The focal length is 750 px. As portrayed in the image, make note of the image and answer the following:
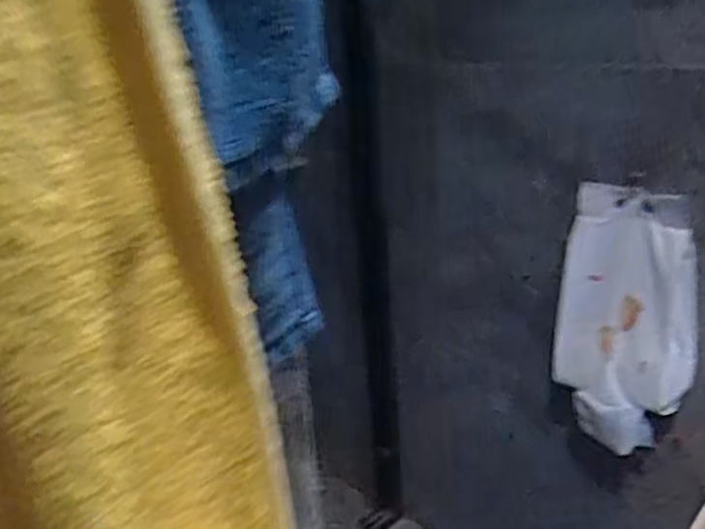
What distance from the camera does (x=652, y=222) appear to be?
121.9 centimetres

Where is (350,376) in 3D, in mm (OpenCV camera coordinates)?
(-5, 262, 1747)

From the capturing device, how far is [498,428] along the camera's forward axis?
5.184 ft

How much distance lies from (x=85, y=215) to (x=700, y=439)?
1.33 m

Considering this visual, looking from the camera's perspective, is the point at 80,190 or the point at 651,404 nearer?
the point at 80,190

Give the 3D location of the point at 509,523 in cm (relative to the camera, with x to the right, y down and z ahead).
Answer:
(35.6, 58.7, 170.1)

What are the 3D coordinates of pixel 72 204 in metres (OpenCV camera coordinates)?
(-0.058, -0.012, 0.155)

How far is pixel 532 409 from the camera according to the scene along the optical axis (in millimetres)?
1533

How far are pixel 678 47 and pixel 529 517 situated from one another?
3.404ft

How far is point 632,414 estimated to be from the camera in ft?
4.15

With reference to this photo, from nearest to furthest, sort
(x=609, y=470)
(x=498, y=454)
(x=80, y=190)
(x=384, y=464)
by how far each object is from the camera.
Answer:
(x=80, y=190) < (x=609, y=470) < (x=498, y=454) < (x=384, y=464)

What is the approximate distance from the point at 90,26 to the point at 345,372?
1.61 meters

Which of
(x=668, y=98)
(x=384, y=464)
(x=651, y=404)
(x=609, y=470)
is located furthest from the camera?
(x=384, y=464)

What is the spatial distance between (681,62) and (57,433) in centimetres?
110.0

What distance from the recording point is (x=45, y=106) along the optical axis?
150 millimetres

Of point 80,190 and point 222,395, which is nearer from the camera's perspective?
point 80,190

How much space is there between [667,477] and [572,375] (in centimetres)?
25.6

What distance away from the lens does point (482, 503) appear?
5.743 feet

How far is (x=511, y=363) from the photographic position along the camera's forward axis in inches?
60.36

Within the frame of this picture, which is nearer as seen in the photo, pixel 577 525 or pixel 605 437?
pixel 605 437

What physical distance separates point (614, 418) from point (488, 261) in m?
0.41

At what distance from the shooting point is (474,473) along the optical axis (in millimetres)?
1730

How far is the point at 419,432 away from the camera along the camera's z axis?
5.765 feet
